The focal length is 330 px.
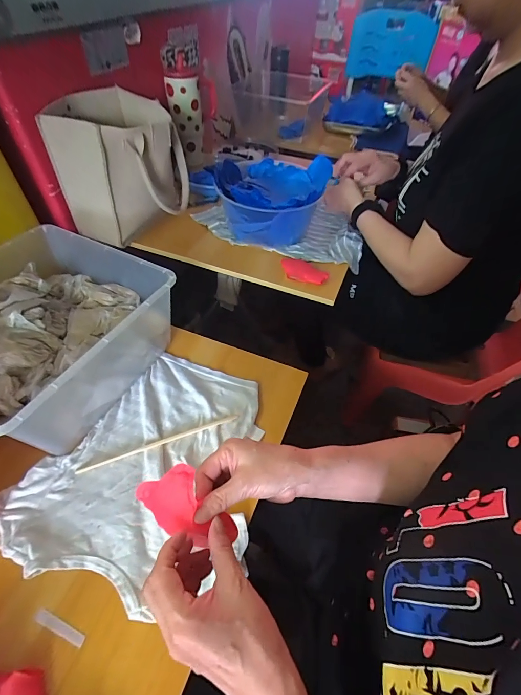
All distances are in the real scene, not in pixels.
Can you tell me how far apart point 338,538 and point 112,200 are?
0.692 metres

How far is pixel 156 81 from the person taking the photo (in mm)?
846

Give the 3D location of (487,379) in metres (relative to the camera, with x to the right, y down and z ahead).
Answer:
(0.518, 0.073, 0.745)

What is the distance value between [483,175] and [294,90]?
1.215m

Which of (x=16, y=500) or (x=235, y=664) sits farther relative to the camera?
(x=16, y=500)

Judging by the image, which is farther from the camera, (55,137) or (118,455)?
(55,137)

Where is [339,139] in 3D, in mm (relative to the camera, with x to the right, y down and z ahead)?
(300, -795, 1250)

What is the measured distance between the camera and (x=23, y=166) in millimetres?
617

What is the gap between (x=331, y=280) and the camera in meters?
0.647

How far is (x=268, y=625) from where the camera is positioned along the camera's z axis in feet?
0.842

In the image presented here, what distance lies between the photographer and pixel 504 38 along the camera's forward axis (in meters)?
0.476

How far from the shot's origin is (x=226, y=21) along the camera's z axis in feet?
3.203

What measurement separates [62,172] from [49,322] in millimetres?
309

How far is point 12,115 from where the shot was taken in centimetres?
56.7

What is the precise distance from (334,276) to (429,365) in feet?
1.089

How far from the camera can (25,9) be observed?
521mm

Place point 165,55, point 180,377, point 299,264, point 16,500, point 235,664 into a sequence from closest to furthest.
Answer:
point 235,664 < point 16,500 < point 180,377 < point 299,264 < point 165,55

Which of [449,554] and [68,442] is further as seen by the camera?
[68,442]

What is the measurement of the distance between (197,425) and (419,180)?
0.579 metres

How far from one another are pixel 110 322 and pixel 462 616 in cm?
52.9

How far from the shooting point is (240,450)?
0.335m

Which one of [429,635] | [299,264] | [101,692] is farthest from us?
[299,264]

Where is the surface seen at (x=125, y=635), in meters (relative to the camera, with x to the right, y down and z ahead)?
(-0.141, 0.300, 0.340)
